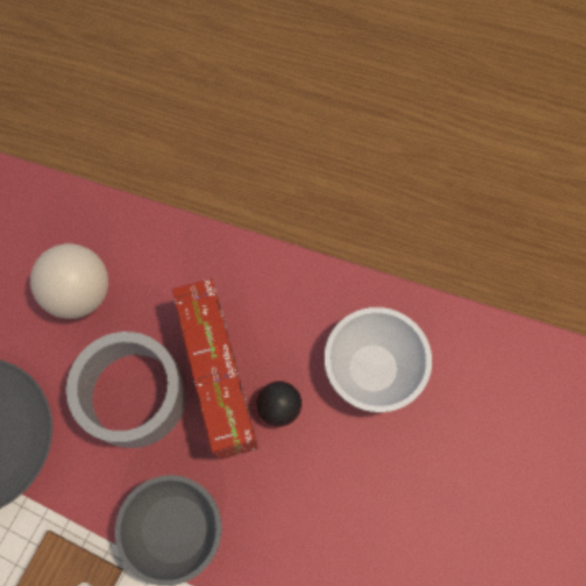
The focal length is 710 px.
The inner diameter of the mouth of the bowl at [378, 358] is 8.2 centimetres.
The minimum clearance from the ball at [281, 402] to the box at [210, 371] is 0.8 centimetres.
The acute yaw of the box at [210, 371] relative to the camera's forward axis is 16 degrees.
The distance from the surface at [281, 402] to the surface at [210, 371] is 6.7 centimetres.
